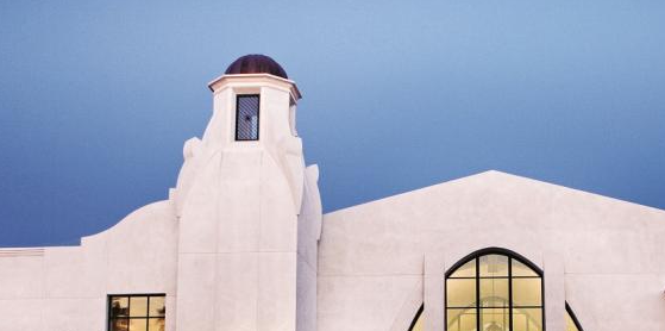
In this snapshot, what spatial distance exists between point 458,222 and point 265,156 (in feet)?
30.8

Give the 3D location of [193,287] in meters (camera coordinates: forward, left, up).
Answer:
(45.41, 5.38, -4.75)

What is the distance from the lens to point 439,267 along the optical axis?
49297 millimetres

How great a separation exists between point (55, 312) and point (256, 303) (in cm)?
901

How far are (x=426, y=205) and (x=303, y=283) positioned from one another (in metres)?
7.03

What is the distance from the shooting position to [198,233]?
150ft

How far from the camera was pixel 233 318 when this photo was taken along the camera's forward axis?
146 feet

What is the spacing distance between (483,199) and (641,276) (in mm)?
7587

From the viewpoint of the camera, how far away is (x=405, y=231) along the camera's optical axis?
5013 centimetres

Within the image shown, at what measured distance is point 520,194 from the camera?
49.9 metres

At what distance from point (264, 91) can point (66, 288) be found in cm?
1149

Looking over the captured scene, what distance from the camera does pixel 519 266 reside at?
4963 centimetres

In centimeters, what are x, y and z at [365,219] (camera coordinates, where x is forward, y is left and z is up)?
(5043, -146, -237)

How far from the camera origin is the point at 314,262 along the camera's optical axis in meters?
49.1

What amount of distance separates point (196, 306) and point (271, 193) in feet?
17.2

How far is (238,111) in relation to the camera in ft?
155

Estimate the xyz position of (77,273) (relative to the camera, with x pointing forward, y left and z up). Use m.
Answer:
(48.18, 10.34, -4.42)

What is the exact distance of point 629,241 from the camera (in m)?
48.7
